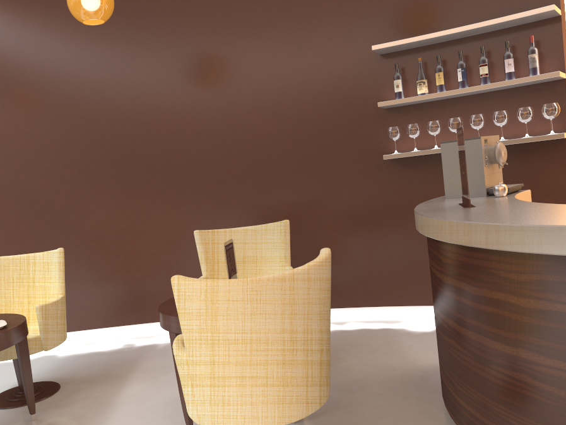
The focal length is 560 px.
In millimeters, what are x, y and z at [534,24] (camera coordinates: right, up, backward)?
(1840, 1369, -4129)

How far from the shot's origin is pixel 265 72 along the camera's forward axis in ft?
16.3

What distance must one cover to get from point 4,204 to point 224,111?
2258mm

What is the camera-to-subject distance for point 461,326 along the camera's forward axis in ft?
8.02

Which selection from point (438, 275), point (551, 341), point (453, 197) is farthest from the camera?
point (453, 197)

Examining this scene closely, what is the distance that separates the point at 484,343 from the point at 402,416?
36.7 inches

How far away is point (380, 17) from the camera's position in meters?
4.64

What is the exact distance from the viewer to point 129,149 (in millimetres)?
5186

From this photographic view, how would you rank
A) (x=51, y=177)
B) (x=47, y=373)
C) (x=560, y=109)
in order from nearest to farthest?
(x=560, y=109)
(x=47, y=373)
(x=51, y=177)

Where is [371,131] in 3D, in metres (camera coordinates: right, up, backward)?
(0.75, 0.69, -4.78)

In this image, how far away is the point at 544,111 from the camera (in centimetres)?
400

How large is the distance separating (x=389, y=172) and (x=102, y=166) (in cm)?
262

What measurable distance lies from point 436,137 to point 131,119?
2.73 metres

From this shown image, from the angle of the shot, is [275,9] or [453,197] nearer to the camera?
[453,197]

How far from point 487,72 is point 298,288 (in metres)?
2.79

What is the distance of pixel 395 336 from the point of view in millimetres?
4356

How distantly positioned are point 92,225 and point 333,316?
2.41 metres

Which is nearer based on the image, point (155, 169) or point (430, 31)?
point (430, 31)

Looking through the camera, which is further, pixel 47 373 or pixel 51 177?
pixel 51 177

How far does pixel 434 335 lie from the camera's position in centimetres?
427

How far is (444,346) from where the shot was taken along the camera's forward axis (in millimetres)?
2709

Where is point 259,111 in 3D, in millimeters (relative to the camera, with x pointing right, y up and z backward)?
(-215, 903, -5020)

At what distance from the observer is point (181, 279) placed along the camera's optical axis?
2.21 m
